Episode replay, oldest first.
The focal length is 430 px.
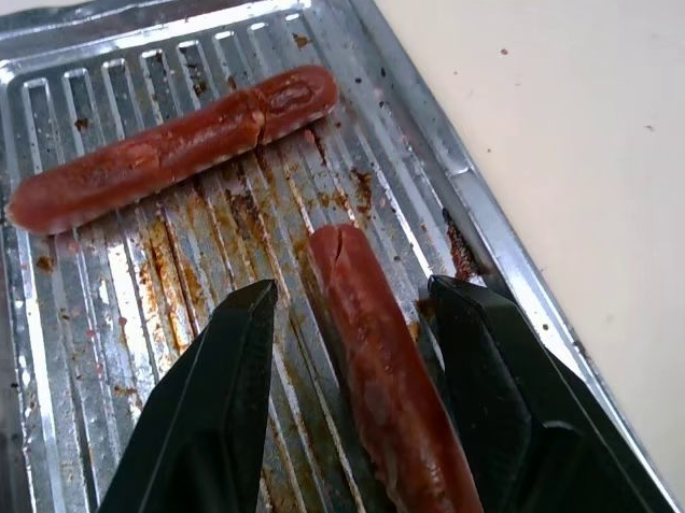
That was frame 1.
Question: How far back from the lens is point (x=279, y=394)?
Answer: 4.6 in, roughly.

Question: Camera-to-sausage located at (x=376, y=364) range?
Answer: Roughly 4.0 in.

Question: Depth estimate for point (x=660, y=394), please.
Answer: 4.4 in.

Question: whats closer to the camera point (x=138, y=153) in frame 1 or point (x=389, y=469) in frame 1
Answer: Pretty sure it's point (x=389, y=469) in frame 1.

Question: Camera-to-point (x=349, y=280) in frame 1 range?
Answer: The depth is 4.3 in.

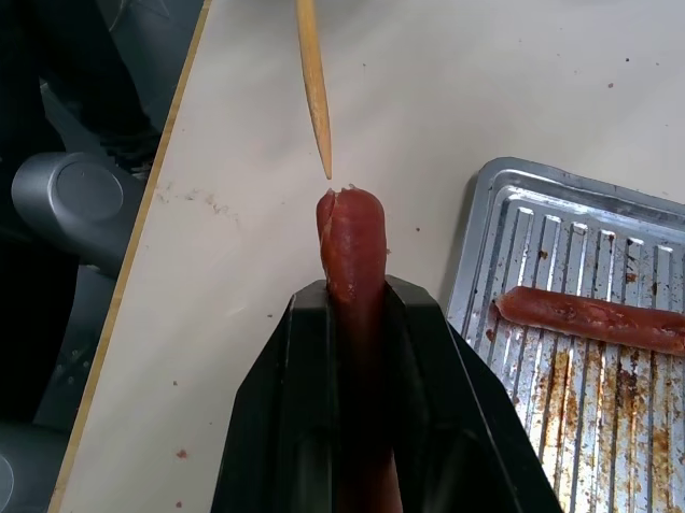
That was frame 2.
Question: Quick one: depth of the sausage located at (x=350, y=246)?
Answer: Roughly 3.4 in from the viewpoint.

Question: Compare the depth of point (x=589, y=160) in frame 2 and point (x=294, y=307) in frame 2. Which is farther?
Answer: Point (x=589, y=160) in frame 2 is further.

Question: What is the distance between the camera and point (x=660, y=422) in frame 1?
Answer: 4.4 in, roughly.

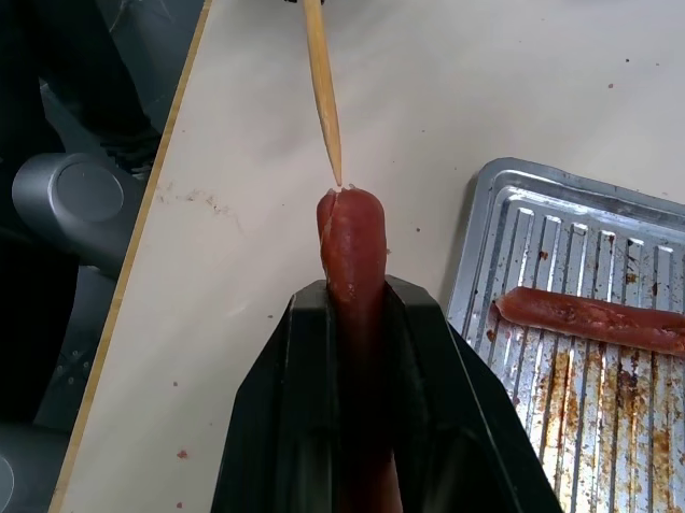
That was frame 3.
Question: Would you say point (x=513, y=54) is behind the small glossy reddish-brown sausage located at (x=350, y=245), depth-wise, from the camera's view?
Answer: Yep

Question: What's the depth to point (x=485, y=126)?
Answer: That's 9.3 in.

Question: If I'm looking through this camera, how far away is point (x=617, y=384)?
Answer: About 7.1 in.

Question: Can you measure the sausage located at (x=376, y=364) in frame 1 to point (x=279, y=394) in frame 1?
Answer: I get 1.3 in.

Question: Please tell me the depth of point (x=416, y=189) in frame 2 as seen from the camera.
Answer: 8.7 in from the camera.

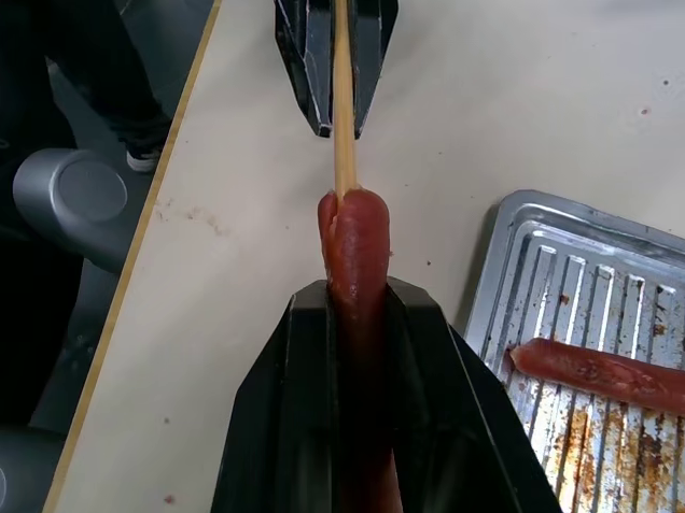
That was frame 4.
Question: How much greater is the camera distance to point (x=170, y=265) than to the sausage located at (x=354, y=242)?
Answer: It's 4.7 in farther away.

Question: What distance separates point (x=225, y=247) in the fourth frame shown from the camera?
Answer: About 8.1 in.

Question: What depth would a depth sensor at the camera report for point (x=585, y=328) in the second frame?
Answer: Around 7.0 in.

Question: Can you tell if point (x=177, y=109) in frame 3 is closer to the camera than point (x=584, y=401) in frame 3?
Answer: Nope

